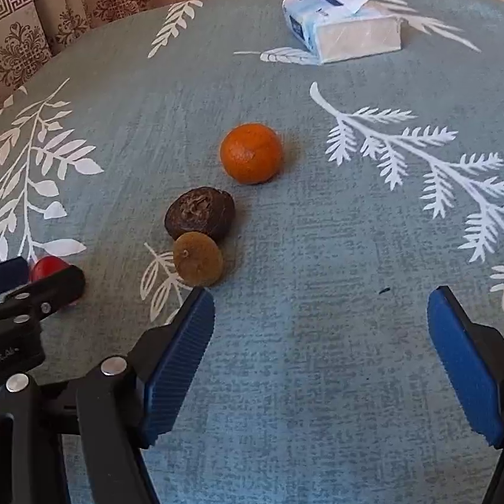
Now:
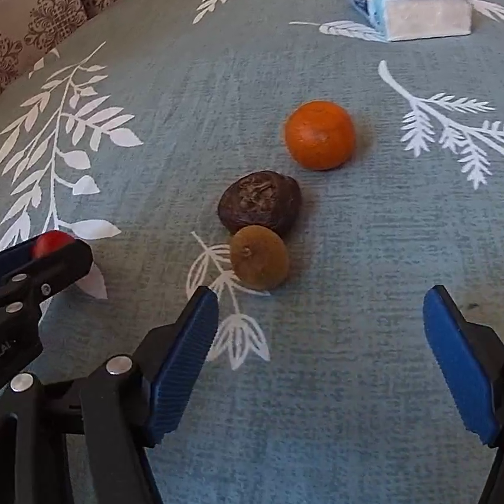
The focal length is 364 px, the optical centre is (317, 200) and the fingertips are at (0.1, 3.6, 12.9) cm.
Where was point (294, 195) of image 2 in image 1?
[227, 206]
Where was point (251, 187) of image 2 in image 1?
[190, 201]
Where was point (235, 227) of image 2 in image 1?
[177, 235]
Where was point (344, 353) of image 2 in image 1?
[271, 336]
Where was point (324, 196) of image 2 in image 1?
[256, 205]
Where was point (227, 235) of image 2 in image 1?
[172, 244]
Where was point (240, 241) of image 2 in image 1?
[180, 245]
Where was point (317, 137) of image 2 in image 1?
[246, 155]
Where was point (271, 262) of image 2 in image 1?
[206, 261]
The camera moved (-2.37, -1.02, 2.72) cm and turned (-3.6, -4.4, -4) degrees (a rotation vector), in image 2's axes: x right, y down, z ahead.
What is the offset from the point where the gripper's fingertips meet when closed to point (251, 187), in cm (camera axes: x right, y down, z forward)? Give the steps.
In image 1: (190, 201)
Lens distortion: too large to triangulate
Depth by eye ≈ 17.2 cm
Right of the camera = (x − centre x) × depth ÷ focal length = (251 − 317) × 17.2 ÷ 364 = -3.1 cm
Down from the camera = (y − centre y) × depth ÷ focal length = (187 − 200) × 17.2 ÷ 364 = -0.6 cm
From the fingertips = (right, down, depth) − fingertips = (-3.1, -0.6, 17.2) − (0.1, 3.6, 12.9) = (-3.2, -4.2, 4.3) cm
Between the fingers? no
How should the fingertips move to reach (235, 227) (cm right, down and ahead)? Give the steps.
In image 1: (177, 235)
Lens distortion: too large to triangulate
Depth by eye ≈ 17.0 cm
Right of the camera = (x − centre x) × depth ÷ focal length = (235 − 317) × 17.0 ÷ 364 = -3.8 cm
Down from the camera = (y − centre y) × depth ÷ focal length = (227 − 200) × 17.0 ÷ 364 = 1.3 cm
From the fingertips = (right, down, depth) − fingertips = (-3.8, 1.3, 17.0) − (0.1, 3.6, 12.9) = (-3.9, -2.3, 4.1) cm
Between the fingers? no
